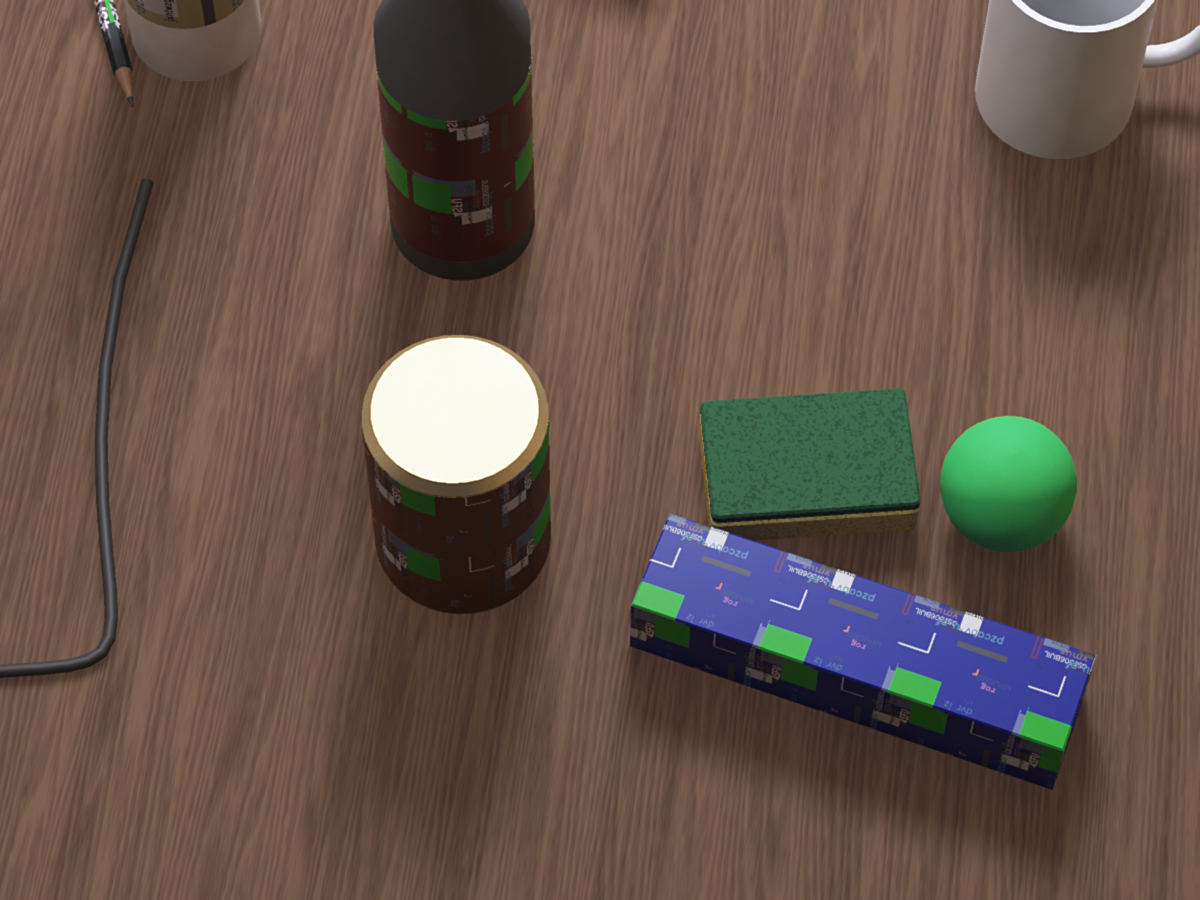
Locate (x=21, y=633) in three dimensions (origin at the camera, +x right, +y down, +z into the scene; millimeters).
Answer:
(-241, 76, 1449)

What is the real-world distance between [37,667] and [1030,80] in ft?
1.632

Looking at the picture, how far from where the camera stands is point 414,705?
1433 millimetres

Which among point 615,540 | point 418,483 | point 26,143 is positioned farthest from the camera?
point 26,143

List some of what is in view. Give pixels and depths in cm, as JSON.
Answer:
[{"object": "ball", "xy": [1008, 484], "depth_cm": 142.4}, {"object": "can", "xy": [458, 473], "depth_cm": 136.1}]

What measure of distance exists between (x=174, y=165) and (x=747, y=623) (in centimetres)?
35.6

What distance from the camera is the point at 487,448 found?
4.484ft

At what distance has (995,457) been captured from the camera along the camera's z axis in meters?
1.428

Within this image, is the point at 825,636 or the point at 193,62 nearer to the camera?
the point at 825,636

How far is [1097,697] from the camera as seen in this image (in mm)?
1436

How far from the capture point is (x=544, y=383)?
150.9 centimetres

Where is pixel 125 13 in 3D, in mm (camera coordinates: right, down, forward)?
(-219, -201, 1606)

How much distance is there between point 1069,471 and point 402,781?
0.992ft

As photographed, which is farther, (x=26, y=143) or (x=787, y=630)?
(x=26, y=143)

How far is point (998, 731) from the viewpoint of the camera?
138.8cm

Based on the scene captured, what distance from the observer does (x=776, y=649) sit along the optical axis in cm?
140.3

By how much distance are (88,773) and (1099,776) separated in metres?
0.412

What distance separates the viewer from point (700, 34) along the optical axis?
1.601 metres
